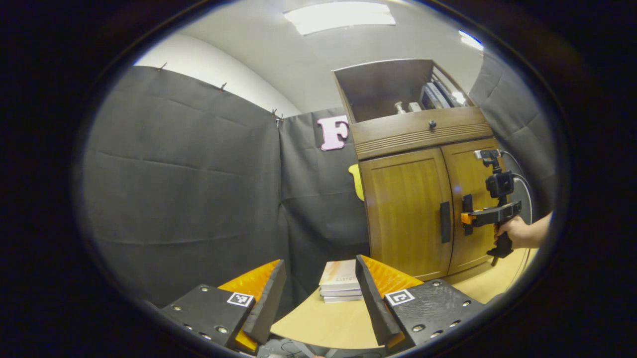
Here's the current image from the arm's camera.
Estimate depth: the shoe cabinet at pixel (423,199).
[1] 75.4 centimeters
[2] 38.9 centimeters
[2]
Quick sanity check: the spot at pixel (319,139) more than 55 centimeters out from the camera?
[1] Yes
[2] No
[1]
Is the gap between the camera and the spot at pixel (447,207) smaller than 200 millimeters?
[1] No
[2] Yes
[1]
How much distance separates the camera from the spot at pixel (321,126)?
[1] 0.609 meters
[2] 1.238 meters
[2]
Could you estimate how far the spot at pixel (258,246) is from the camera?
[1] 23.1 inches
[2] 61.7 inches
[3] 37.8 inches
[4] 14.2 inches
[3]
